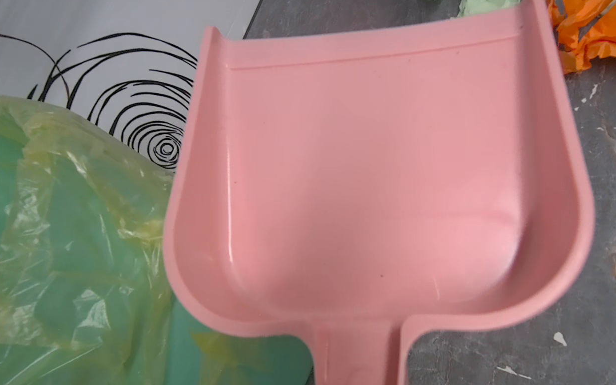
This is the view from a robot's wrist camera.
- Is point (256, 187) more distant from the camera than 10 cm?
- yes
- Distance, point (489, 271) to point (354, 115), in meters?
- 0.081 m or so.
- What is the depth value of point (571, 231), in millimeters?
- About 85 mm from the camera.
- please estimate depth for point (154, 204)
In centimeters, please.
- Close to 18.8 cm.
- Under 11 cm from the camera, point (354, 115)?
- no
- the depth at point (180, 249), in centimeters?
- Maybe 12.4 cm.
